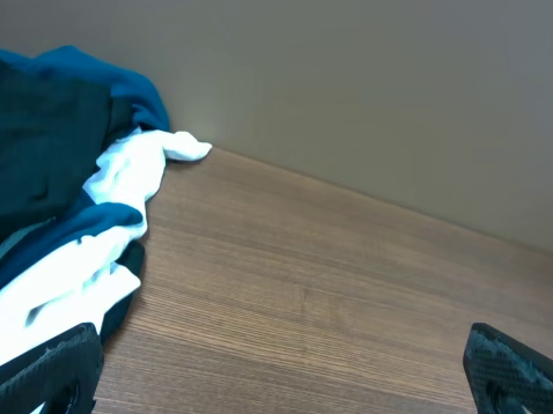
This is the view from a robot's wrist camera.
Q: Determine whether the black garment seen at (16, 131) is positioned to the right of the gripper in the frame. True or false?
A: false
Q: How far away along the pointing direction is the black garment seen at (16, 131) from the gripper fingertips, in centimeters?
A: About 26.7 centimeters, forward only.
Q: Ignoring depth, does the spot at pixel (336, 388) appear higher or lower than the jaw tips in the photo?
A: In the photo, the spot at pixel (336, 388) appears lower than the jaw tips.
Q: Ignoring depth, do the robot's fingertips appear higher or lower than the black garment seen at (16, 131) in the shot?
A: The robot's fingertips are lower in the shot.
